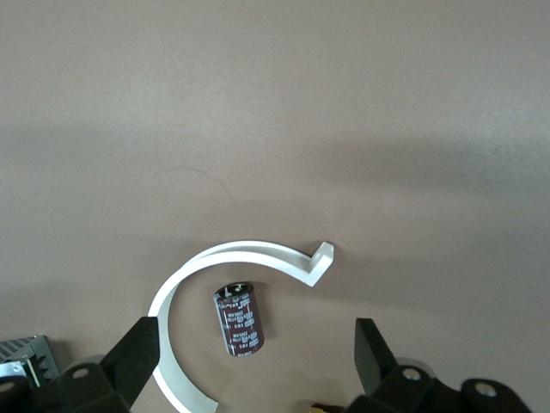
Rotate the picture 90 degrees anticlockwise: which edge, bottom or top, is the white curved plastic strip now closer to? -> bottom
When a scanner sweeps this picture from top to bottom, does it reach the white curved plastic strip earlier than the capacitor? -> no
